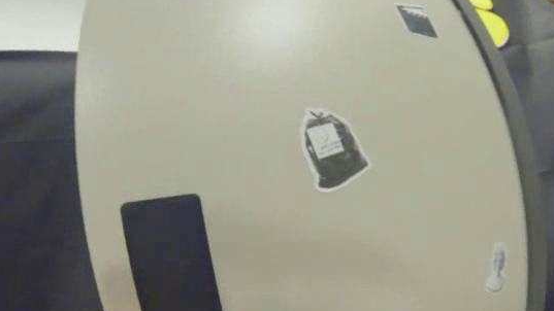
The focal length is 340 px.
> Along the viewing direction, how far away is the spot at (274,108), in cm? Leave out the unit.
17
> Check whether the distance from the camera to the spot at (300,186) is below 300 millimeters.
Yes.
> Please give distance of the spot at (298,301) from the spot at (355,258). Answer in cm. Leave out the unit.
4
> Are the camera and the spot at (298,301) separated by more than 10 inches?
No.
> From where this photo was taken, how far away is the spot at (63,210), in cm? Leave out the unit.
68
